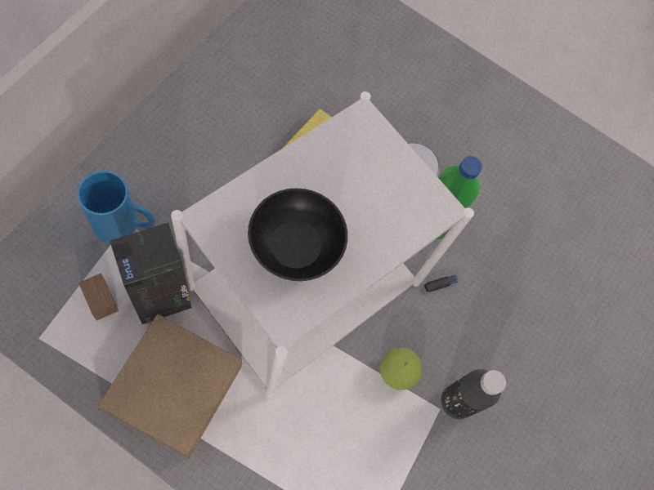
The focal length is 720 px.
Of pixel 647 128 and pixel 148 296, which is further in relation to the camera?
pixel 647 128

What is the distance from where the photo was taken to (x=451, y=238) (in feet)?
3.110

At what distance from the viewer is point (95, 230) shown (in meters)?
1.076

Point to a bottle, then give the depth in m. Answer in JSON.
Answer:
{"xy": [472, 393], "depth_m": 0.957}

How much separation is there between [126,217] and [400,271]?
0.429 m

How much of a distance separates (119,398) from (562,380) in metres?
0.663

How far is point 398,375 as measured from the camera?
1031mm

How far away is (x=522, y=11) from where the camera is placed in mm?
2207

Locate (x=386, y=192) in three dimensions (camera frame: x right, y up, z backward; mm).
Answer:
(73, 65, -880)

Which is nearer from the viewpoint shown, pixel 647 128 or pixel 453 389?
pixel 453 389

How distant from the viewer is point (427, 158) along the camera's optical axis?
1.187 m

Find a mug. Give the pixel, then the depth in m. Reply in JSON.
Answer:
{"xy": [107, 198], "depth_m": 1.107}

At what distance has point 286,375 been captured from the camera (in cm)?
105.3

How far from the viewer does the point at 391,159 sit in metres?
0.898

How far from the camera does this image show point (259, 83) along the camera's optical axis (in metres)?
1.242

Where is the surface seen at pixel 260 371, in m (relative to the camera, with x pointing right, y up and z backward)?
(-0.098, -0.187, -1.050)

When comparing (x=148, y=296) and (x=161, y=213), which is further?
(x=161, y=213)

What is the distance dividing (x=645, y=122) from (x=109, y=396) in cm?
177.3

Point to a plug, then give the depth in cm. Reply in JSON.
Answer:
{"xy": [441, 282], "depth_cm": 113.4}

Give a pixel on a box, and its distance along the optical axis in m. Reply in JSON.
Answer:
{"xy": [152, 272], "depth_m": 0.897}

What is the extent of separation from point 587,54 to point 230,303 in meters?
1.591
